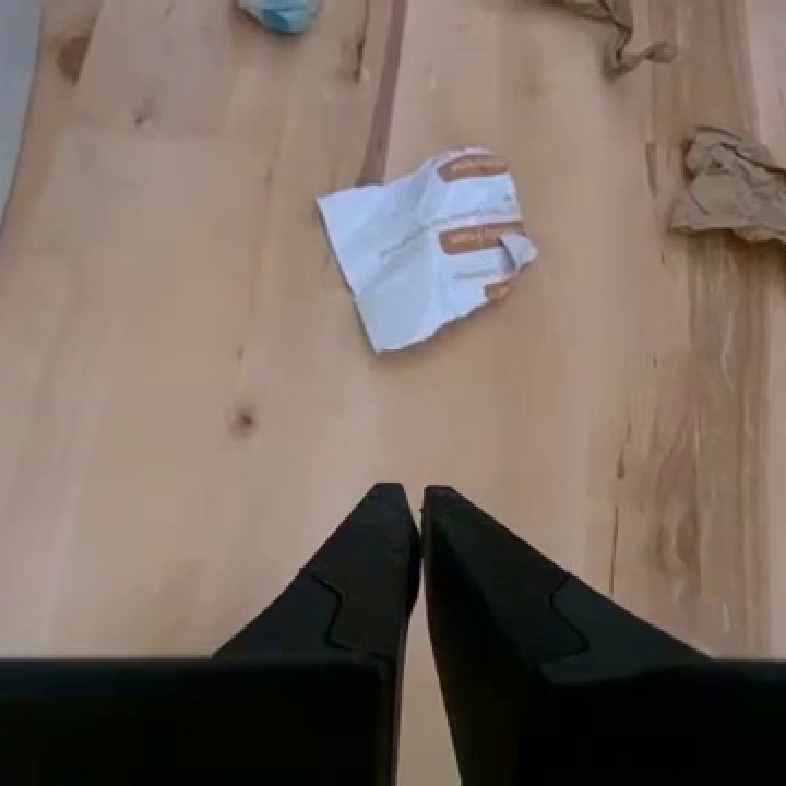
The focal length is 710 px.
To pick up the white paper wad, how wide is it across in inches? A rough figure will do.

3 inches

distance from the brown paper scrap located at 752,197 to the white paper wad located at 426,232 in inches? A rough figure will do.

6 inches

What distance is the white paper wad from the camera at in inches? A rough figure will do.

11 inches

